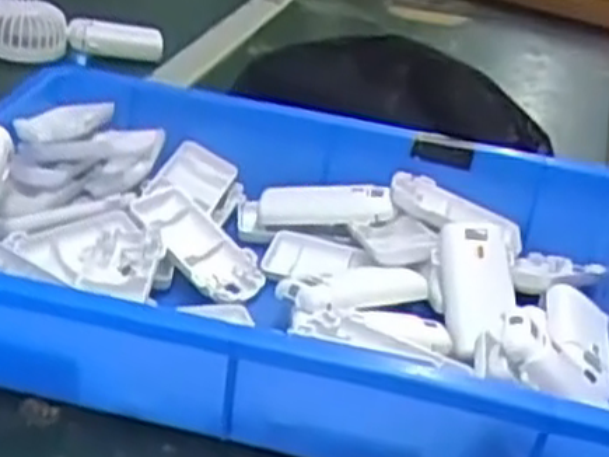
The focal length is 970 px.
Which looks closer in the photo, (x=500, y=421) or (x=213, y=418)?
(x=500, y=421)

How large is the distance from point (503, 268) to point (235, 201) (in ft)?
0.68

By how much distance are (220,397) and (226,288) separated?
0.493 ft

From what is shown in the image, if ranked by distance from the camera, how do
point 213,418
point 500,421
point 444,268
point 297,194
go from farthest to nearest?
point 297,194
point 444,268
point 213,418
point 500,421

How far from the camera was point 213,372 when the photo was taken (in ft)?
1.53

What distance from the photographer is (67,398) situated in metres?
0.51

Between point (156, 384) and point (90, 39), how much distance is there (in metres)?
0.66

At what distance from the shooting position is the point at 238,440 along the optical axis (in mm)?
492

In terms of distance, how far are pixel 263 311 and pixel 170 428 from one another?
0.12 metres

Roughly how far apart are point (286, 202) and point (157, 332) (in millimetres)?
243

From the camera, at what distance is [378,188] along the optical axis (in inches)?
26.82

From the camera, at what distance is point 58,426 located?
19.47 inches

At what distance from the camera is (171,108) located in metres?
0.74

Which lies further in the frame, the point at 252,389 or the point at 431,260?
the point at 431,260

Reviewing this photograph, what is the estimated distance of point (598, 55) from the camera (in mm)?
1291

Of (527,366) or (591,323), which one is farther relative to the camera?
(591,323)

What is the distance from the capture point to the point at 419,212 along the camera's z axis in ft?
2.21

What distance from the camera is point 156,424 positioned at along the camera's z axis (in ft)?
1.64

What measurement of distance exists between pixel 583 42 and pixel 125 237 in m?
0.89

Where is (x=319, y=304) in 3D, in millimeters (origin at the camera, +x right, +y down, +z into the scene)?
(9, 45, 569)

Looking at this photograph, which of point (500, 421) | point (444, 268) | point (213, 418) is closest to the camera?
point (500, 421)

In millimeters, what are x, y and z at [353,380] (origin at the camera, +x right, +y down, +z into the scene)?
(22, 70, 445)

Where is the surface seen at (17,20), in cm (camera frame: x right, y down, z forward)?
(-30.9, -22.4, 105.2)
